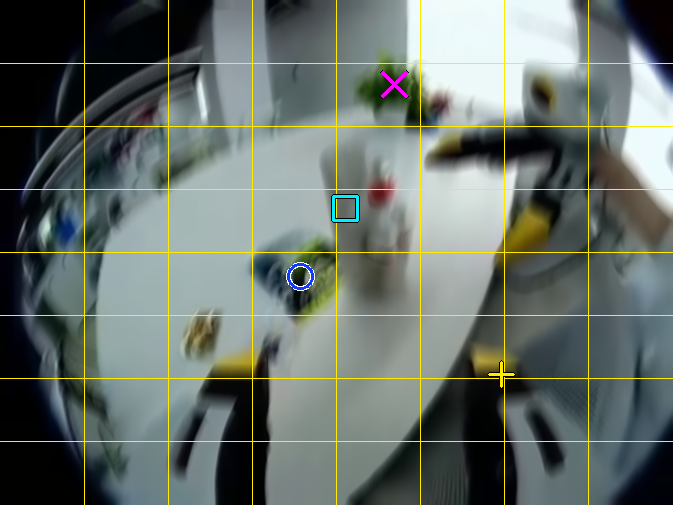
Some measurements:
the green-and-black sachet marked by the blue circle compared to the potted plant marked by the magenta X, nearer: the green-and-black sachet
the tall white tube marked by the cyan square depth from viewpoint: 19 centimeters
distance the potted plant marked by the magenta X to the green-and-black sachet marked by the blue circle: 93 centimeters
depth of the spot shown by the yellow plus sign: 8 centimeters
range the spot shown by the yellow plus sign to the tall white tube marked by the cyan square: 17 centimeters
